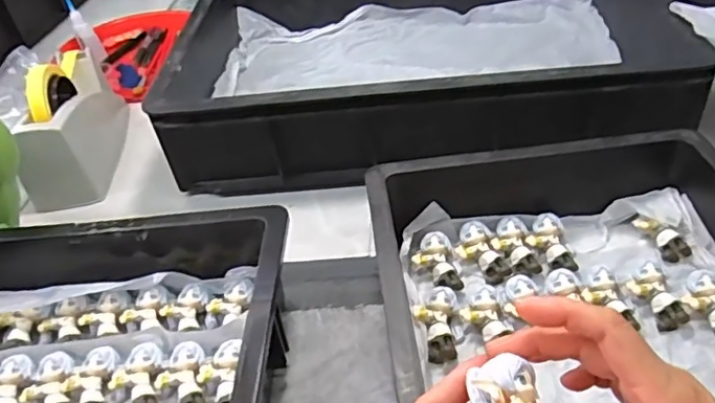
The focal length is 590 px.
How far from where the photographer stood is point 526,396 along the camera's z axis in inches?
10.45

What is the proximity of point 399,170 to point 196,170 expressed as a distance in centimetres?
26.3

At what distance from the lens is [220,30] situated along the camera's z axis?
81.3 centimetres

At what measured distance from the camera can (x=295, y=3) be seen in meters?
0.904

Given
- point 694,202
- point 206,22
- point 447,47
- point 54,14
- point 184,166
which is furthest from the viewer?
point 54,14

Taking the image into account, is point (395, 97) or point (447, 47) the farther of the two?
point (447, 47)

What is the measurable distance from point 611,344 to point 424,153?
1.243ft

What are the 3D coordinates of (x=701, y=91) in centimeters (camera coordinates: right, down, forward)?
(35.6, -11.4, 57.3)

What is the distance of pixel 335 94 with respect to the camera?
1.889 ft

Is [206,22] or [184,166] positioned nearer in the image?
[184,166]

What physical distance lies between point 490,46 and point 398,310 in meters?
0.556

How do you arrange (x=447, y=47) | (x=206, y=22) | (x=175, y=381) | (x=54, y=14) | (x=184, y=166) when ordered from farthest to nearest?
(x=54, y=14) → (x=447, y=47) → (x=206, y=22) → (x=184, y=166) → (x=175, y=381)

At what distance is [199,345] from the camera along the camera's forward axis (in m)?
0.477

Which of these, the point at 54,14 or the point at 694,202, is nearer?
the point at 694,202

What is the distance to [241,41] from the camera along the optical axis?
35.40 inches

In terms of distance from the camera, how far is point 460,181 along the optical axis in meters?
0.529

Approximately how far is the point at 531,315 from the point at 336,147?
391 millimetres

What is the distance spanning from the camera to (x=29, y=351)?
492 mm

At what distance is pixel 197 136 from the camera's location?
660mm

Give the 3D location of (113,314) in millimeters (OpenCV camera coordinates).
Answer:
(-203, 94, 517)

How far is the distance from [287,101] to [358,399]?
0.287 meters

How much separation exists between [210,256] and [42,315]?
14.2 centimetres

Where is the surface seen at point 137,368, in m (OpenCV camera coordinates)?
(-0.167, 0.128, 0.471)
